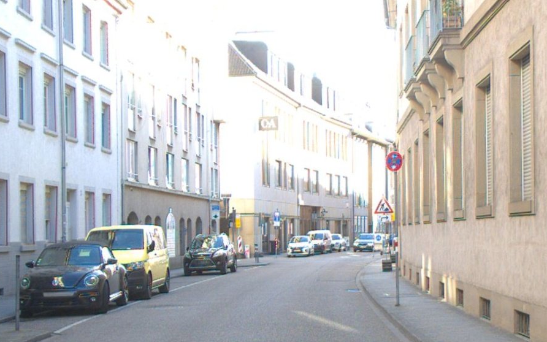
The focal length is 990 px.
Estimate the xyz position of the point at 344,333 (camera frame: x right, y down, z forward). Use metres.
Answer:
(1.14, 2.47, 15.63)

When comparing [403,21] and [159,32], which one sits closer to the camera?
[403,21]

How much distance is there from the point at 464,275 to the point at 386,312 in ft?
6.02

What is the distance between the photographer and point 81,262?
2301 cm

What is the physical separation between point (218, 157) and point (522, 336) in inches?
1814

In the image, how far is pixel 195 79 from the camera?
5276cm

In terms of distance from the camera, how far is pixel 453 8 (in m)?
19.1

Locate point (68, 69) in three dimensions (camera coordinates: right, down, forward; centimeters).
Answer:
(-639, -301, 3122)

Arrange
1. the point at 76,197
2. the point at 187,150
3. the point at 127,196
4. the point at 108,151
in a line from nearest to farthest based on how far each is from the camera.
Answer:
the point at 76,197
the point at 108,151
the point at 127,196
the point at 187,150

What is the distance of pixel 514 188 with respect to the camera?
576 inches

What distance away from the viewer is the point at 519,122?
14.7 m

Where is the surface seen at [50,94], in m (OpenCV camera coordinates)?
(-6.70, -2.20, 30.05)

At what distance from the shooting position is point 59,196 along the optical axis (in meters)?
29.9

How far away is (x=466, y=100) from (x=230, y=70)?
53700 millimetres

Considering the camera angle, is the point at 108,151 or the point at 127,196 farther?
the point at 127,196

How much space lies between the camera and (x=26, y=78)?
27.9 metres

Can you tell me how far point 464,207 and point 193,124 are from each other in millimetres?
33066

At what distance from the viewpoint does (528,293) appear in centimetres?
1373

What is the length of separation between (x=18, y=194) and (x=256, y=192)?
4576 centimetres

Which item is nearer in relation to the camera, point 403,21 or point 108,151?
point 403,21

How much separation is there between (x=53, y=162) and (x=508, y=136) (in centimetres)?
1748

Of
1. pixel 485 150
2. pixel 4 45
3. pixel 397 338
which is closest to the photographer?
pixel 397 338

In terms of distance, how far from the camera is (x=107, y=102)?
36172 millimetres
